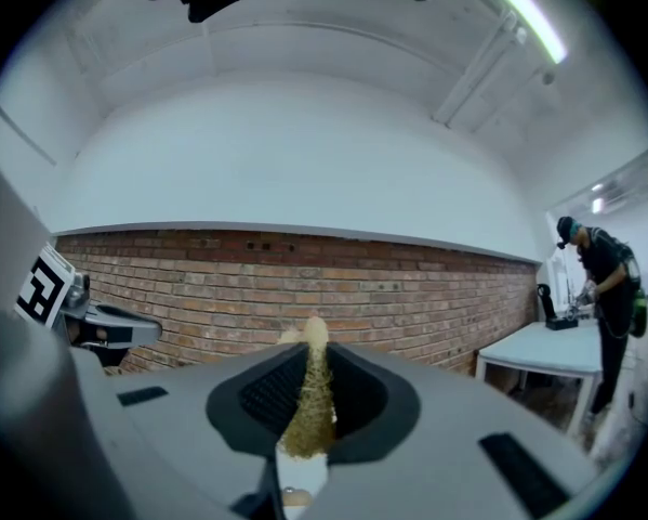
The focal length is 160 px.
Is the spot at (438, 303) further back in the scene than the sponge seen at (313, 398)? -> yes
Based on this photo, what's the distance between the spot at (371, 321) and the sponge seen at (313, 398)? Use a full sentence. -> The distance separating the spot at (371, 321) and the sponge seen at (313, 398) is roughly 72 centimetres.
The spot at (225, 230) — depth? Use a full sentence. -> In camera coordinates, the spot at (225, 230) has a depth of 71 centimetres.
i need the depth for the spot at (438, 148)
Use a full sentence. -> Relative to the camera, the spot at (438, 148) sits at a depth of 100 centimetres.
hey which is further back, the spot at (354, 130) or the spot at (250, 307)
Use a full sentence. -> Of the spot at (354, 130) and the spot at (250, 307), the more remote from the camera is the spot at (354, 130).
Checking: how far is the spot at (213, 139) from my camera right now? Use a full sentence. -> Looking through the camera, the spot at (213, 139) is about 67 centimetres away.
